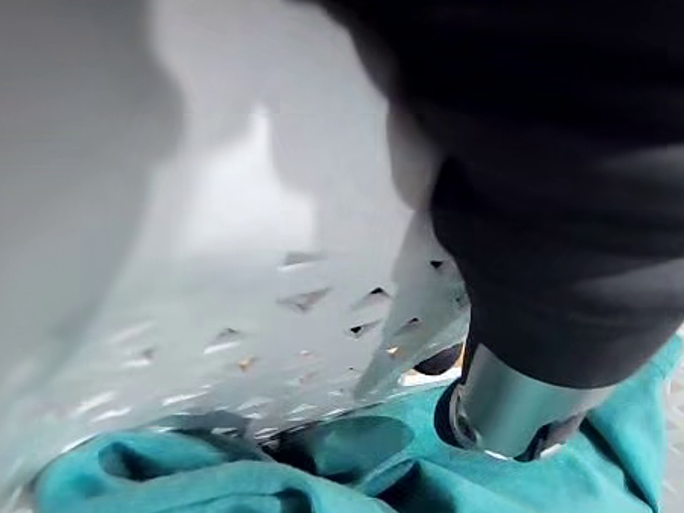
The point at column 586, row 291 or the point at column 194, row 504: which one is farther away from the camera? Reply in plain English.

Of the point at column 586, row 291 and the point at column 194, row 504, the camera is farther from the point at column 194, row 504.

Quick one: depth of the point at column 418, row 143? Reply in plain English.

Looking through the camera, the point at column 418, row 143 is about 6.2 cm away.

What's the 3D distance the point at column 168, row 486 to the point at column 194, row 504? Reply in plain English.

The segment joining the point at column 168, row 486 and the point at column 194, row 504 has a length of 0.6 cm.

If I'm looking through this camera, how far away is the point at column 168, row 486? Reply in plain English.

The z-distance from the camera to the point at column 168, row 486 is 8.6 cm.

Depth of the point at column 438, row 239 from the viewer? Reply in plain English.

The point at column 438, row 239 is at a depth of 7.2 cm.

